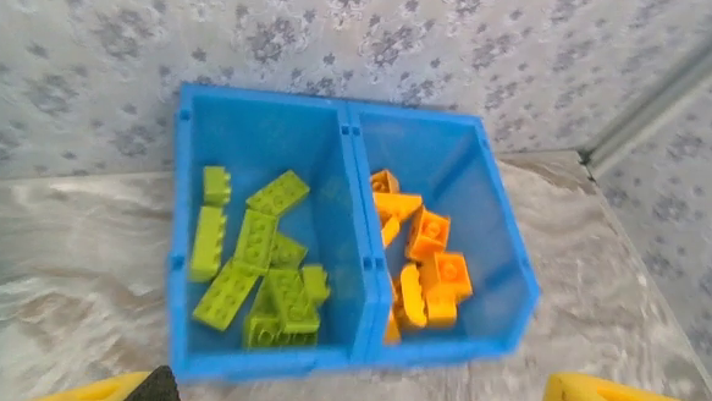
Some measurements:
**Does the gripper lie to the left of the lime brick at (x=254, y=241)? Answer yes or no.**
no

**Is the green brick at (x=276, y=198) past the 0.93 metres mark from the gripper's fingertips when measured in a straight line? Answer yes or no.**
no

